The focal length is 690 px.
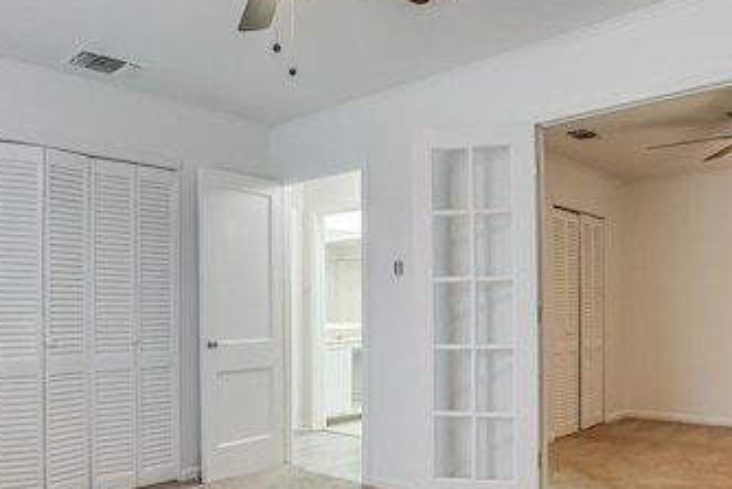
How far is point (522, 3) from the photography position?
3.47 m

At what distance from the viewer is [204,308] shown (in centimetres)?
448

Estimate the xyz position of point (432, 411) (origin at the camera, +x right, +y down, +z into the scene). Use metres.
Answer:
(0.35, 0.92, 3.83)

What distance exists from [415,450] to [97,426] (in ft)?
6.44

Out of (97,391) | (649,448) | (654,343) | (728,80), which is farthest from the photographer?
(654,343)

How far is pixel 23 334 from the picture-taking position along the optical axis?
3.70 m

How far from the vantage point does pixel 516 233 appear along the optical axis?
3.83m

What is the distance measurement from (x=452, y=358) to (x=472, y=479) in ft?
2.16

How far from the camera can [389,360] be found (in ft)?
14.4

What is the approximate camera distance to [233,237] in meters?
4.75

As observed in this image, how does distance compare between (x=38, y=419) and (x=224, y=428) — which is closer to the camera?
(x=38, y=419)

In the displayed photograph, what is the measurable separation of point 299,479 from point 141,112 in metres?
2.63

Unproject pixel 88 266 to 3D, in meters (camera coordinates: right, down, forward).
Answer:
(-1.69, 0.13, 4.05)

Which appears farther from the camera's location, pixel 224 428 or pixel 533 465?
pixel 224 428

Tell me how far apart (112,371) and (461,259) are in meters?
2.21

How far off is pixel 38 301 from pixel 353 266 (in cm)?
462

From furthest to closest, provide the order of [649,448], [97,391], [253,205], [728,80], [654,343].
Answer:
[654,343], [649,448], [253,205], [97,391], [728,80]

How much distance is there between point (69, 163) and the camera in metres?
4.02

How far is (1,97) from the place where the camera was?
3.74 m

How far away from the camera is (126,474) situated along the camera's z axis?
13.5 ft

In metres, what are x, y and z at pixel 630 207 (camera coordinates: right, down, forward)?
(2.69, -0.35, 7.80)

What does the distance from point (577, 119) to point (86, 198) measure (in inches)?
110

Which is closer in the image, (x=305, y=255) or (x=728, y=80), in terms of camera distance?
(x=728, y=80)
